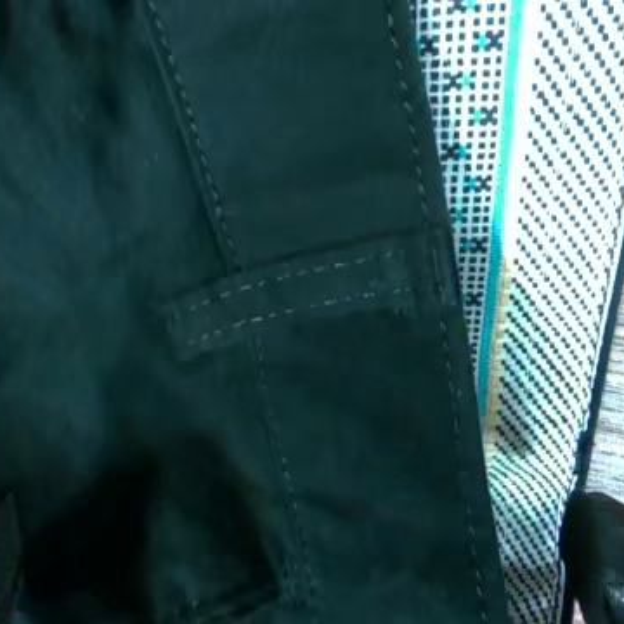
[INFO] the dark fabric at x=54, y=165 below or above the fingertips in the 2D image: Above.
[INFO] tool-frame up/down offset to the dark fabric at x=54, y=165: 5.3 centimeters up.
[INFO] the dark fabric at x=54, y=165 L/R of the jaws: Left.
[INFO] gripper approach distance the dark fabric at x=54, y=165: 2.7 centimeters.
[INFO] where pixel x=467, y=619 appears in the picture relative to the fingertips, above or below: Below.
